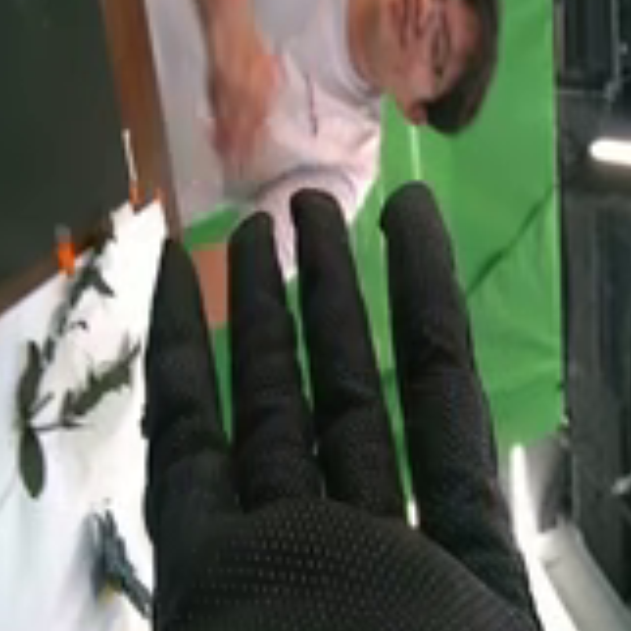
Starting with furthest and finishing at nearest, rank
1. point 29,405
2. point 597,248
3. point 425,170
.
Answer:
point 597,248 → point 425,170 → point 29,405

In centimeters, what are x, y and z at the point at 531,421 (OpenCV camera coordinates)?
(66.6, 18.3, 135.5)

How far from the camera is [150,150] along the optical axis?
0.410 meters

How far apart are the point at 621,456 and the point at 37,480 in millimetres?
2457

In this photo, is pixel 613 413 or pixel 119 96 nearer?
pixel 119 96

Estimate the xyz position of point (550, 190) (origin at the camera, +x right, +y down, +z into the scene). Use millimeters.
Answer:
(695, -209, 1289)

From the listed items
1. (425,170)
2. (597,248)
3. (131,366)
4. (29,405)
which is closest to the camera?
(29,405)

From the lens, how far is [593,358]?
7.005 ft

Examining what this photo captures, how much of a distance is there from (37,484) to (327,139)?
0.555 metres

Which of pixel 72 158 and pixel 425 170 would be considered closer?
pixel 72 158

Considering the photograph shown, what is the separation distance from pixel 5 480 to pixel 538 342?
1402 millimetres

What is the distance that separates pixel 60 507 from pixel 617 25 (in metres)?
2.323

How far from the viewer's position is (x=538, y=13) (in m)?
1.243

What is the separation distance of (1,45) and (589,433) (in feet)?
8.489

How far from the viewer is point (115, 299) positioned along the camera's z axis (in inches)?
12.01

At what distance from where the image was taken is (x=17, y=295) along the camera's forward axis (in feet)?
0.683

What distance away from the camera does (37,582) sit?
0.198 meters

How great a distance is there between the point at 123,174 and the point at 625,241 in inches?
84.40

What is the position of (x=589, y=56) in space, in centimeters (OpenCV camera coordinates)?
(127.2, -67.5, 200.7)

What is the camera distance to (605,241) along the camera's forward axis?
1970mm

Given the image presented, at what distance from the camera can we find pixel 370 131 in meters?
0.727

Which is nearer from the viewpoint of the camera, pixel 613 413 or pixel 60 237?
pixel 60 237

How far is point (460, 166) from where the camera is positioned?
127.6cm
